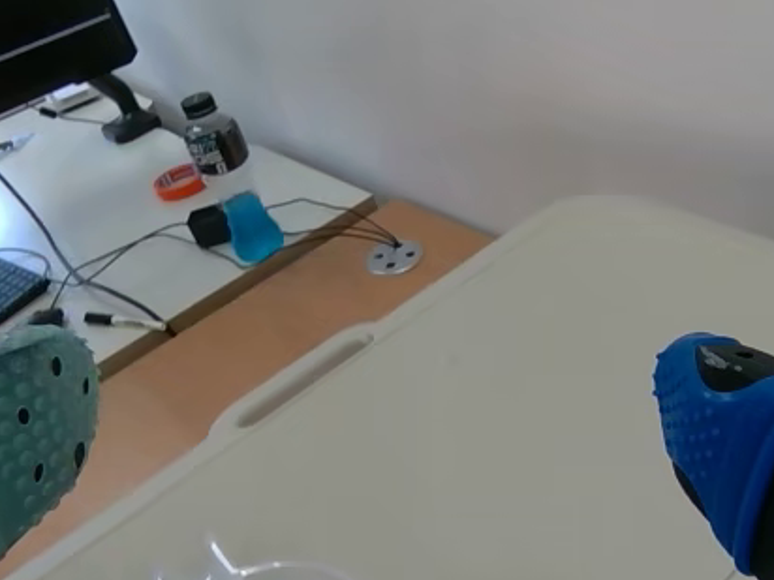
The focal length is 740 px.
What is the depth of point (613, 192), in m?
0.756
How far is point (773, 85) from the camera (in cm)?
56.3
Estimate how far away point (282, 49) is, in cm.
107.2
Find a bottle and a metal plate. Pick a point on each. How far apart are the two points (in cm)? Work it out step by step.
Bottle: at (218, 149), depth ≈ 90.0 cm
Metal plate: at (386, 261), depth ≈ 95.5 cm
Gap across the image ≈ 24.1 cm
Depth gap = 95.5 - 90.0 = 5.5 cm
Total distance = √(gap across the image² + depth gap²) = √(24.1² + 5.5²) = 24.7 cm
